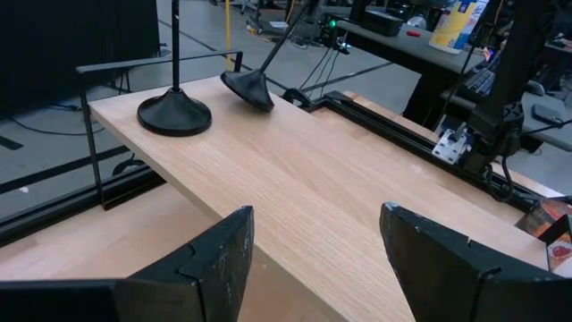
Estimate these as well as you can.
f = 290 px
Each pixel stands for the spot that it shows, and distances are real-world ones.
The spot at [307, 78] and the spot at [349, 68] are 30.8 inches apart.
The segment joining the spot at [159, 264] and the spot at [252, 136] has a length of 9.1 inches.
The distance between the lens and the spot at [330, 68] is 144.0 inches.
From the viewpoint of this photo, the spot at [256, 156] is 10.4 inches away.
